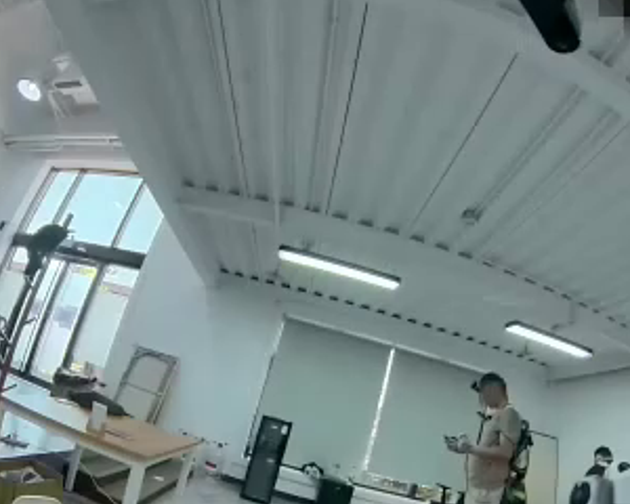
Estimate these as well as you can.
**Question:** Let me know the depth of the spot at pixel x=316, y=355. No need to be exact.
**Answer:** 440 centimetres

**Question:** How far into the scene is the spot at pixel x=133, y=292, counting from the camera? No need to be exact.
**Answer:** 451 centimetres

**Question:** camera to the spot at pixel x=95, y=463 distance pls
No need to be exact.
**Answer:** 190 centimetres

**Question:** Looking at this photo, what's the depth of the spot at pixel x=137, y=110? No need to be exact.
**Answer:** 213 centimetres

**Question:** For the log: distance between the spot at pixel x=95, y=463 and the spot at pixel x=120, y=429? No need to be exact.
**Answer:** 117 centimetres

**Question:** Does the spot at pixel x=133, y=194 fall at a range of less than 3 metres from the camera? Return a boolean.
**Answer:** false

